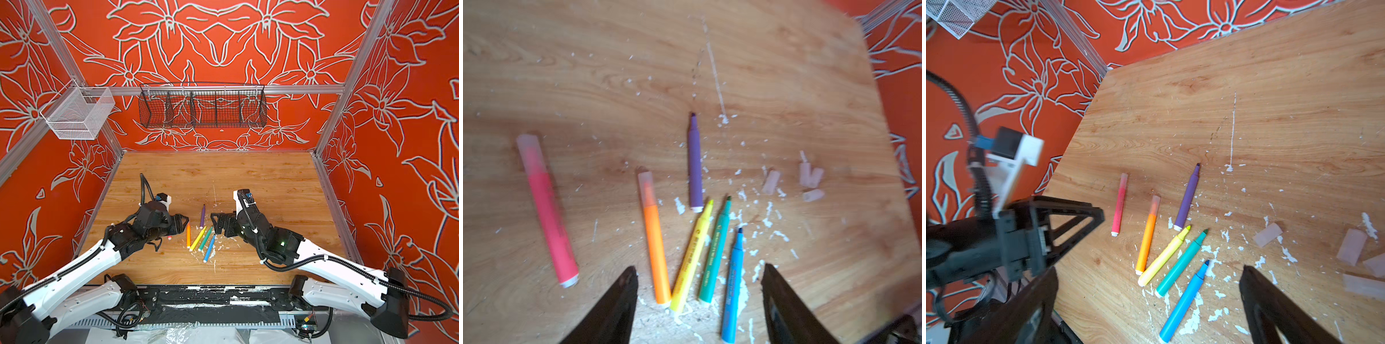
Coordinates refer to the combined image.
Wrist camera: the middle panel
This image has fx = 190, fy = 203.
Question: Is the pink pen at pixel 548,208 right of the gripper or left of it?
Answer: left

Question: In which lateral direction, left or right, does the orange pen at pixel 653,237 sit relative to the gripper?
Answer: left

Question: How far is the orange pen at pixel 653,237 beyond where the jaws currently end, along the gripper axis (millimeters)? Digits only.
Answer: 90

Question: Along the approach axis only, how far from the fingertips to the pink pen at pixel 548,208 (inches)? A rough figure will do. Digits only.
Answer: 3

